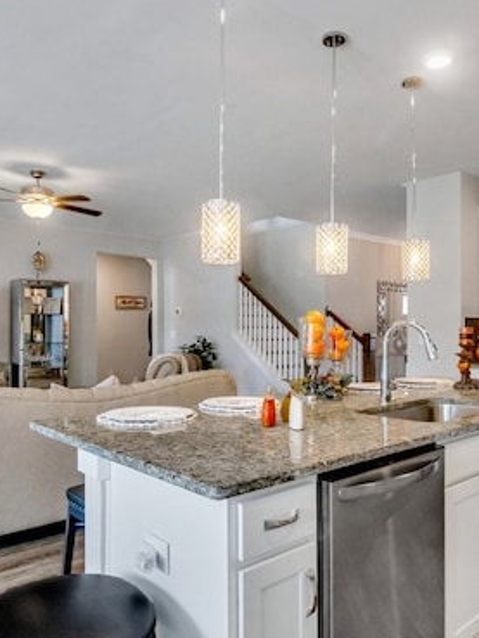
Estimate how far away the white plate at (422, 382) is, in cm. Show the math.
Opposite edges: (393, 382), (444, 383)
Actual span ≈ 31.0 cm
Span in pixels = sqrt((444 - 393)^2 + (383 - 382)^2) = 51 px
Focal length ≈ 550 px
Depth = focal length * actual span / span in pixels = 550 * 31.0 / 51 = 334.3 cm
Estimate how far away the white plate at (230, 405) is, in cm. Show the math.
Opposite edges: (197, 404), (261, 408)
Actual span ≈ 27.8 cm
Span in pixels = sqrt((261 - 197)^2 + (408 - 404)^2) = 64 px
Depth = focal length * actual span / span in pixels = 550 * 27.8 / 64 = 238.9 cm
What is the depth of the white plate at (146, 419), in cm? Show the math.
Opposite edges: (95, 418), (194, 418)
Actual span ≈ 37.9 cm
Span in pixels = 194 - 95 = 99 px
Depth = focal length * actual span / span in pixels = 550 * 37.9 / 99 = 210.6 cm
